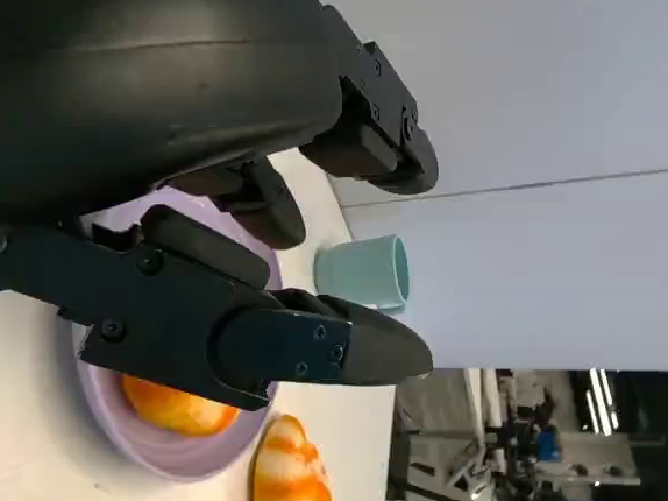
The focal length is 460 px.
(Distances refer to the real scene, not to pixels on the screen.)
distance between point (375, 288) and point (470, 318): 29 cm.
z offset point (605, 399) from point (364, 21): 212 cm.
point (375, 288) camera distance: 49 cm.
